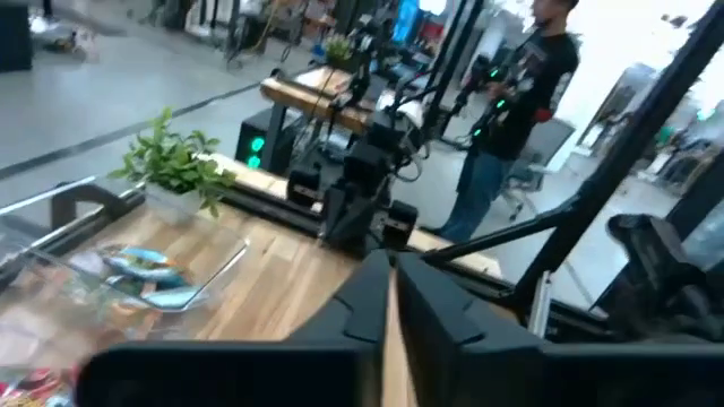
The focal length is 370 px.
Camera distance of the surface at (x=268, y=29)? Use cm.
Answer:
Somewhere near 468.1 centimeters.
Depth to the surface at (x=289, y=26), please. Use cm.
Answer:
466.8 centimeters from the camera.
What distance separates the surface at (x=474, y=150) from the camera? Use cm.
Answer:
Estimated at 198.7 centimeters.
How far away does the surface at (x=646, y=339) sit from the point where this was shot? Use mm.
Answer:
715 millimeters, roughly.
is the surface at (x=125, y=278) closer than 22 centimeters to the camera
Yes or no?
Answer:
no
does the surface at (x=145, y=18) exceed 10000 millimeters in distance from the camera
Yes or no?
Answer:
no
